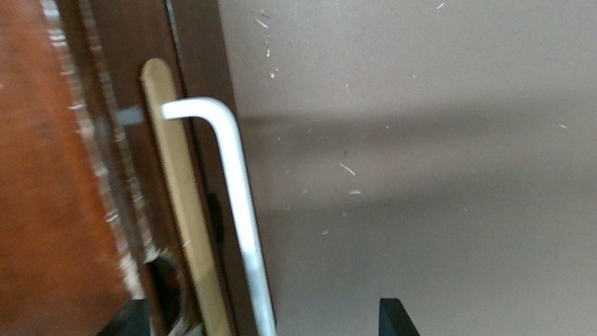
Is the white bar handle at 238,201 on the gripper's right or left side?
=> Looks like left.
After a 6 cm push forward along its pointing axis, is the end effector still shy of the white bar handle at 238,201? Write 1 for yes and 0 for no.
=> 0
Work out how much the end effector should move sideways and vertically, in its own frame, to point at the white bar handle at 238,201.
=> It's 1.4 cm left and 4.2 cm up.
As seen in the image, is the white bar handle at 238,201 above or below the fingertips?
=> In the image, the white bar handle at 238,201 is above the fingertips.
